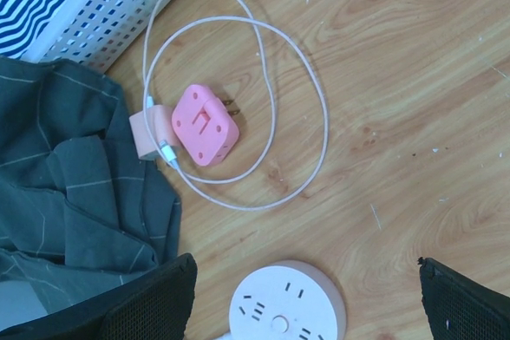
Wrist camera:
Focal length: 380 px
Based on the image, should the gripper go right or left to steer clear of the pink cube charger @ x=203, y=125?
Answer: right
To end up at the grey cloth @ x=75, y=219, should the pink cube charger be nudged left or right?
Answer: left
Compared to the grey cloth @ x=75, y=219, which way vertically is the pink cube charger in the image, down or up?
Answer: up
